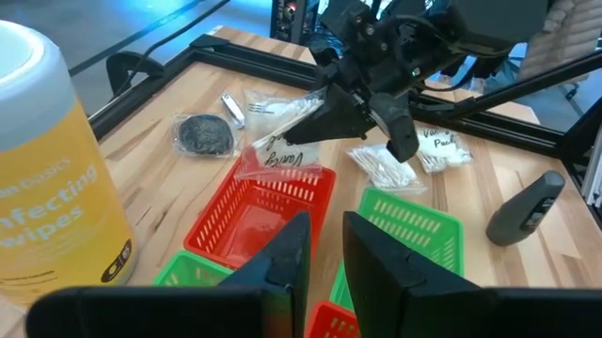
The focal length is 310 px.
For the red basket at column 251, row 207 versus the green basket at column 189, row 270, the item nearer the tool tip is the green basket.
For the dark grey roll-on bottle versus the white packet at column 444, row 151, the item nearer the tool tip is the dark grey roll-on bottle.
